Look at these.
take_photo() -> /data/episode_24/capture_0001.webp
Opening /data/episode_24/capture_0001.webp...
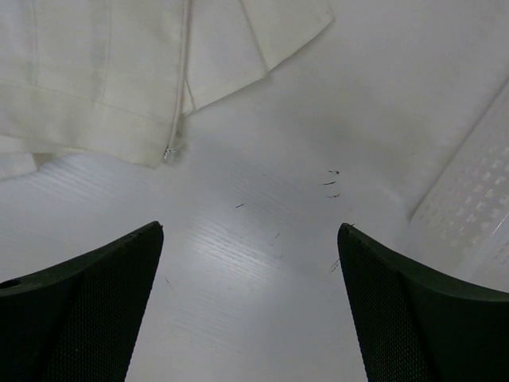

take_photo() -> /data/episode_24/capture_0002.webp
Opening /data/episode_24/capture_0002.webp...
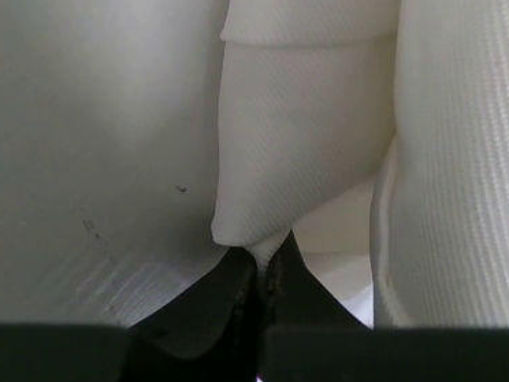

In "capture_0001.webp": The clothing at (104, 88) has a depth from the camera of 214 mm.
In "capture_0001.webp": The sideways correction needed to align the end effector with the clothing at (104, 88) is 103 mm left.
